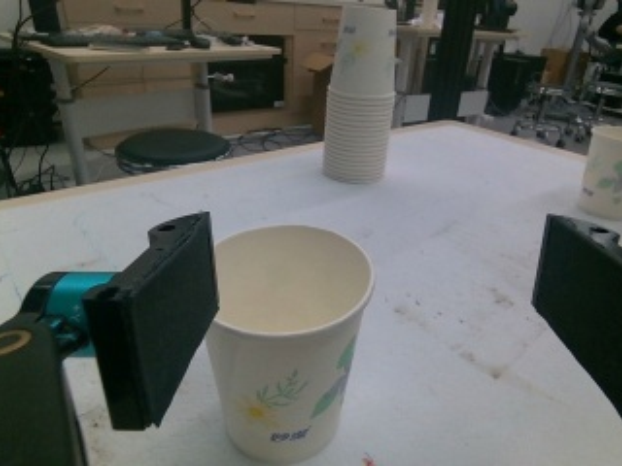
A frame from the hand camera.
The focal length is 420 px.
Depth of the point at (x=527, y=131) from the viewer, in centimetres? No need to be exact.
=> 310 cm
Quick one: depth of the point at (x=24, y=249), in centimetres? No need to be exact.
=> 32 cm
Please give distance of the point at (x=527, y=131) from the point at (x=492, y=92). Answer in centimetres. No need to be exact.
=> 67 cm
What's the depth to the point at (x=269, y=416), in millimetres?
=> 159 mm
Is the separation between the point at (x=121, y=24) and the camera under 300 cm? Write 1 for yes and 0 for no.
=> 1
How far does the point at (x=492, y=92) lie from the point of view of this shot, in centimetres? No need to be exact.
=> 359 cm
